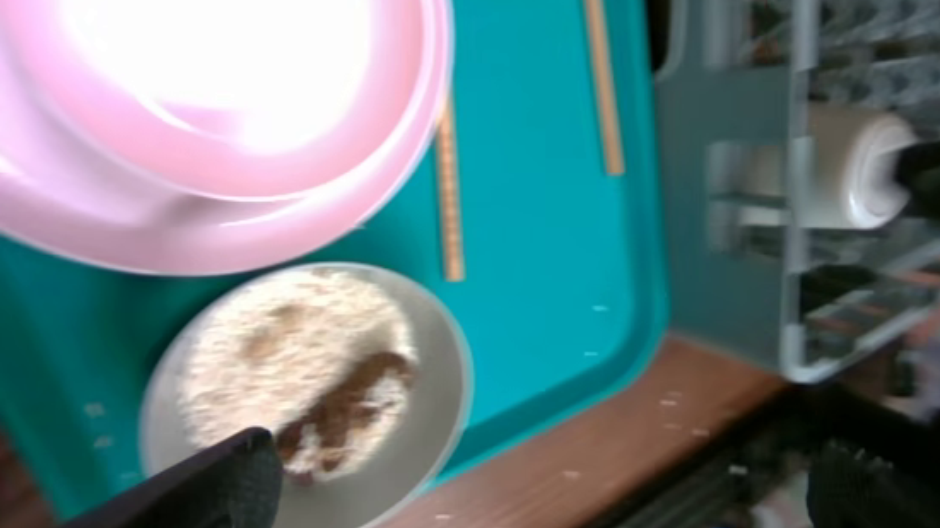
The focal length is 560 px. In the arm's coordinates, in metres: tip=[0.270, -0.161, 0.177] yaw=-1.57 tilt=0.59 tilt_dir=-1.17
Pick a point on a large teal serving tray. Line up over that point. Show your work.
Large teal serving tray: pixel (558, 303)
Where the gripper would land: (335, 260)
Gap right in the image ≈ 0.123 m
Gap up in the image ≈ -0.042 m
Image right, in the arm's axes = (cos(yaw), sin(yaw)) = (cos(-1.57), sin(-1.57)) = (0.001, -1.000)
Image up, in the arm's axes = (-sin(yaw), cos(yaw)) = (1.000, 0.001)
Move = gap right × image right + gap up × image up = 0.123 × (0.001, -1.000) + (-0.042) × (1.000, 0.001) = (-0.042, -0.123) m
New position = tip + move = (0.270, -0.161) + (-0.042, -0.123) = (0.228, -0.284) m
Distance to move = √((-0.042)² + (-0.123)²) = 0.130 m
Lined up to begin with (within 0.02 m)? 0.130 ≥ 0.02, so no
